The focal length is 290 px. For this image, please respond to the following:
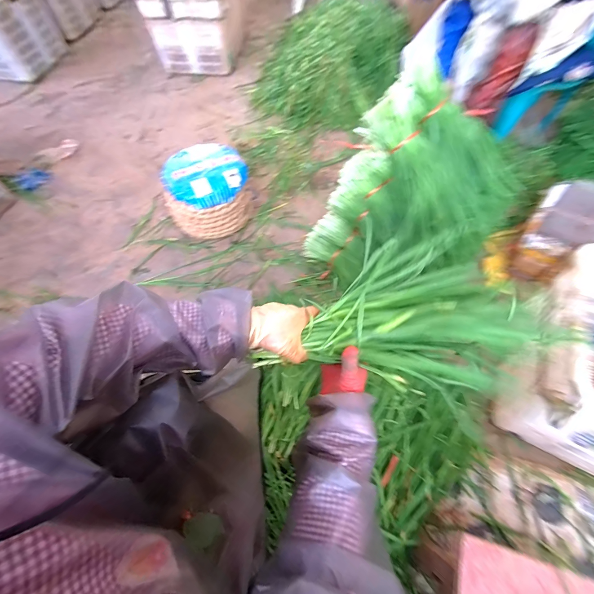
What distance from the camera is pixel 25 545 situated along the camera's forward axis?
190 mm

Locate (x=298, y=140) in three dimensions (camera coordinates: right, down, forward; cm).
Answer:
(0.8, -78.3, 142.7)

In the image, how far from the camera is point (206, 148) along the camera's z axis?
1058 mm

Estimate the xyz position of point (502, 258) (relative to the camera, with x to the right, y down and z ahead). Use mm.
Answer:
(802, -150, 1114)

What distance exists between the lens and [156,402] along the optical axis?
362 mm

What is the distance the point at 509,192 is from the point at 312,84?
3.484 ft

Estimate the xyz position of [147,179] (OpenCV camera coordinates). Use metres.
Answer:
(-0.719, -0.567, 1.374)

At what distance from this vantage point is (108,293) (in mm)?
343

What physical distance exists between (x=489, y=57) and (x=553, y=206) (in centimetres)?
61.8

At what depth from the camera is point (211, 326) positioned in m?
0.369

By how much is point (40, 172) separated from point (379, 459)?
5.607 feet

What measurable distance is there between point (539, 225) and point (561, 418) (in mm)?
727

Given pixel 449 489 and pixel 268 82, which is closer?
pixel 449 489

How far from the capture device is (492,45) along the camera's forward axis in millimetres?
1057

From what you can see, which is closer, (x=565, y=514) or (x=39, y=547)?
(x=39, y=547)

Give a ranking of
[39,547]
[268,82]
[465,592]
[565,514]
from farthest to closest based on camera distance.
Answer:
1. [268,82]
2. [565,514]
3. [465,592]
4. [39,547]

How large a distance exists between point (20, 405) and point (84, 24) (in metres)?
2.589

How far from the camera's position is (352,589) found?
0.917ft

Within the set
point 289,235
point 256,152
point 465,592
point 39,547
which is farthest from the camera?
point 256,152

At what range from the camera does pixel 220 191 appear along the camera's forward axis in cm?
96.7

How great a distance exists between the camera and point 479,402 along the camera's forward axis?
2.884 feet

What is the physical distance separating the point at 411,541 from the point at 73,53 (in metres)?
2.809

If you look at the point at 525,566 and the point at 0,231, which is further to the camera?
the point at 0,231
